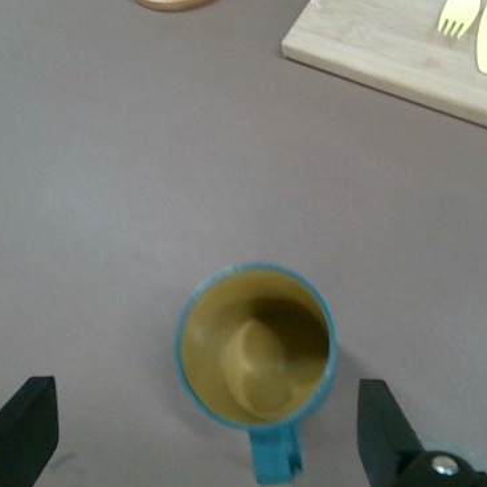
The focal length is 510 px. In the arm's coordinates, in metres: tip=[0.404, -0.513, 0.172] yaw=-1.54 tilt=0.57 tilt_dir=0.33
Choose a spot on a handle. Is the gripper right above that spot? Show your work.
Handle: at (275, 446)
Going straight down, the gripper lands at: (254, 426)
Offset right in the image ≈ 0.009 m
Offset up in the image ≈ -0.009 m
Image right, in the arm's axes = (cos(yaw), sin(yaw)) = (cos(-1.54), sin(-1.54)) = (0.031, -1.000)
Image up, in the arm's axes = (-sin(yaw), cos(yaw)) = (1.000, 0.031)
Move = offset right × image right + offset up × image up = 0.009 × (0.031, -1.000) + (-0.009) × (1.000, 0.031) = (-0.009, -0.009) m
Goal = tip + move = (0.404, -0.513) + (-0.009, -0.009) = (0.395, -0.522) m
Distance to move = √((-0.009)² + (-0.009)²) = 0.013 m
Lined up (within 0.02 m)? 0.013 < 0.02, so yes
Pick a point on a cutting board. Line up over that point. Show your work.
Cutting board: at (365, 29)
Going straight down, the gripper lands at: (254, 426)
Offset right in the image ≈ 0.090 m
Offset up in the image ≈ 0.305 m
Image right, in the arm's axes = (cos(yaw), sin(yaw)) = (cos(-1.54), sin(-1.54)) = (0.031, -1.000)
Image up, in the arm's axes = (-sin(yaw), cos(yaw)) = (1.000, 0.031)
Move = offset right × image right + offset up × image up = 0.090 × (0.031, -1.000) + 0.305 × (1.000, 0.031) = (0.308, -0.081) m
Goal = tip + move = (0.404, -0.513) + (0.308, -0.081) = (0.712, -0.594) m
Distance to move = √(0.308² + (-0.081)²) = 0.318 m
Lined up to begin with (within 0.02 m)? 0.318 ≥ 0.02, so no
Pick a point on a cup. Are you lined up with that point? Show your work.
Cup: at (257, 351)
Going straight down, the gripper lands at: (254, 426)
Offset right in the image ≈ -0.012 m
Offset up in the image ≈ 0.052 m
Image right, in the arm's axes = (cos(yaw), sin(yaw)) = (cos(-1.54), sin(-1.54)) = (0.031, -1.000)
Image up, in the arm's axes = (-sin(yaw), cos(yaw)) = (1.000, 0.031)
Move = offset right × image right + offset up × image up = -0.012 × (0.031, -1.000) + 0.052 × (1.000, 0.031) = (0.052, 0.014) m
Goal = tip + move = (0.404, -0.513) + (0.052, 0.014) = (0.456, -0.499) m
Distance to move = √(0.052² + 0.014²) = 0.054 m
Lined up (within 0.02 m)? 0.054 ≥ 0.02, so no
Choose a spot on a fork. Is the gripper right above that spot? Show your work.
Fork: at (461, 11)
Going straight down, the gripper lands at: (254, 426)
Offset right in the image ≈ 0.165 m
Offset up in the image ≈ 0.304 m
Image right, in the arm's axes = (cos(yaw), sin(yaw)) = (cos(-1.54), sin(-1.54)) = (0.031, -1.000)
Image up, in the arm's axes = (-sin(yaw), cos(yaw)) = (1.000, 0.031)
Move = offset right × image right + offset up × image up = 0.165 × (0.031, -1.000) + 0.304 × (1.000, 0.031) = (0.309, -0.156) m
Goal = tip + move = (0.404, -0.513) + (0.309, -0.156) = (0.713, -0.669) m
Distance to move = √(0.309² + (-0.156)²) = 0.346 m
Lined up (within 0.02 m)? 0.346 ≥ 0.02, so no
